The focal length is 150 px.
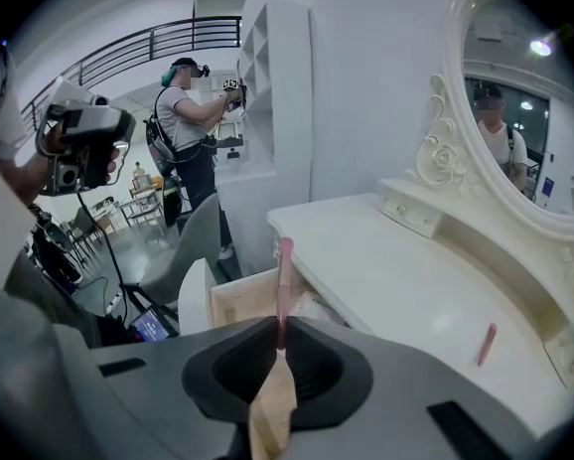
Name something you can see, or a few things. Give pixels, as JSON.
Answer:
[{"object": "thin pink stick", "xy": [282, 289]}]

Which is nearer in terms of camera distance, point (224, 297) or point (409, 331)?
point (409, 331)

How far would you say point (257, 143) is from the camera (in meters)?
1.35

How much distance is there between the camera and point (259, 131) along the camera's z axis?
129.9 cm

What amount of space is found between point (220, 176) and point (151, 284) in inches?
32.63

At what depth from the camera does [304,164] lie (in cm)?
93.4

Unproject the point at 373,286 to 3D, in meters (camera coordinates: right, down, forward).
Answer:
(0.125, 0.079, 0.189)

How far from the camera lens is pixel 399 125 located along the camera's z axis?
39.9 centimetres

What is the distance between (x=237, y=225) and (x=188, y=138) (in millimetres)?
689

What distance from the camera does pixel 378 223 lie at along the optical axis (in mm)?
353

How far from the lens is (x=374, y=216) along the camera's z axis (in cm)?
38.8

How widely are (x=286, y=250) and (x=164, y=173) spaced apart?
113.6 cm

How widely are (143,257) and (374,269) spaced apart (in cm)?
230.2

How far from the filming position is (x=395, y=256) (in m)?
0.24

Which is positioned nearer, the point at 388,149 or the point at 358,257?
the point at 358,257

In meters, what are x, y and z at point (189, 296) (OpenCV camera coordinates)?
(-0.169, 0.112, 0.215)

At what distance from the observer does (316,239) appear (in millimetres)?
293
